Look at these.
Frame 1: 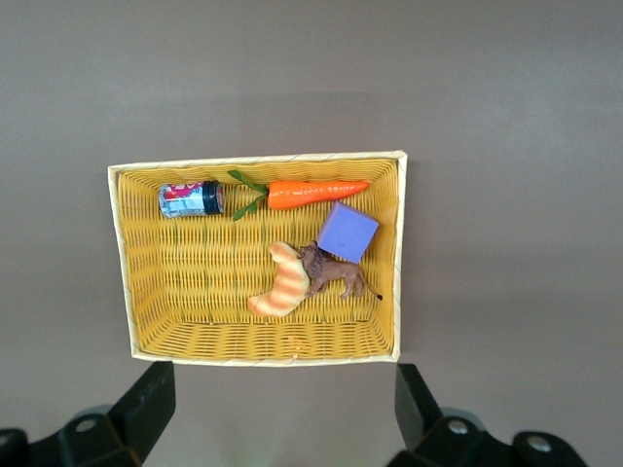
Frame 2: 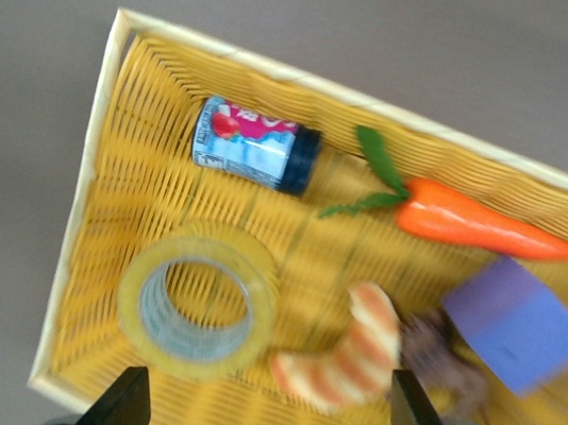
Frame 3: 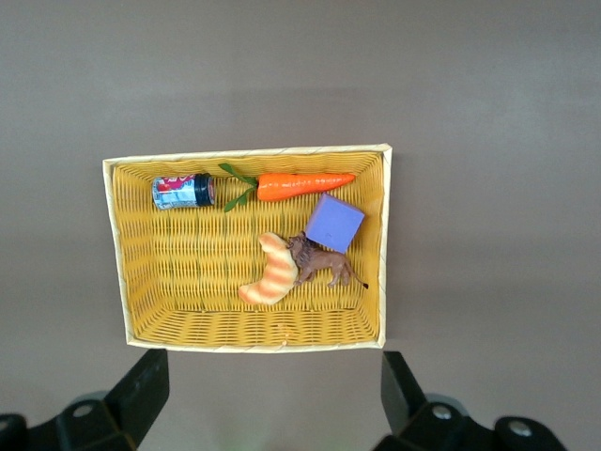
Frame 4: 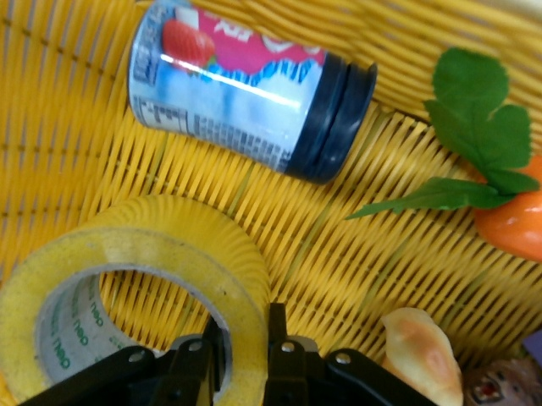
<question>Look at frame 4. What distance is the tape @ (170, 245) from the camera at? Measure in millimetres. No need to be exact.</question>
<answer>117 mm</answer>
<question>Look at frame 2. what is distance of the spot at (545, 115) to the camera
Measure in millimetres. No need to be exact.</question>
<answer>289 mm</answer>
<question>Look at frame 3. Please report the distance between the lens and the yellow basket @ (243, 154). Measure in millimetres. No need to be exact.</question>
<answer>480 mm</answer>
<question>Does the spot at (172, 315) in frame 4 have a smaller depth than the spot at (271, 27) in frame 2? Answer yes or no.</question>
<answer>yes</answer>
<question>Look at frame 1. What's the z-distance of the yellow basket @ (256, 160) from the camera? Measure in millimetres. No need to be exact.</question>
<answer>480 mm</answer>
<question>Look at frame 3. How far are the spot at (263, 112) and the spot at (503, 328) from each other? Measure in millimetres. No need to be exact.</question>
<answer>504 mm</answer>
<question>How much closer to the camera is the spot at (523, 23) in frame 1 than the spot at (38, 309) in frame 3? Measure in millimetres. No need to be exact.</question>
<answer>98 mm</answer>
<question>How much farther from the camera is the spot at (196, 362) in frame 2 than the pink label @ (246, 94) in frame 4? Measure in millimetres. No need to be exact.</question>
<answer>198 mm</answer>
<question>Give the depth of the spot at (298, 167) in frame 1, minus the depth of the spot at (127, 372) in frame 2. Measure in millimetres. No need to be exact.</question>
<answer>355 mm</answer>
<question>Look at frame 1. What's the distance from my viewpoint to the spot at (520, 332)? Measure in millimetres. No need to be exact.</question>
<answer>574 mm</answer>
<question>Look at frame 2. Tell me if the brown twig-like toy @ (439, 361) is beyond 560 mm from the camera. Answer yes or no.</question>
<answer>no</answer>
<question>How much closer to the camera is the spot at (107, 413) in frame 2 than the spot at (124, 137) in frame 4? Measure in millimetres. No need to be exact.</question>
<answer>46 mm</answer>
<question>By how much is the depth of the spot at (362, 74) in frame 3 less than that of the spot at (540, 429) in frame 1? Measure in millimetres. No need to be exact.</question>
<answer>80 mm</answer>
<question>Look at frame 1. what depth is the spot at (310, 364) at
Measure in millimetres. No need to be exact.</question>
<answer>522 mm</answer>
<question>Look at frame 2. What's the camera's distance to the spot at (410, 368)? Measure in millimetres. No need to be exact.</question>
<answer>302 mm</answer>
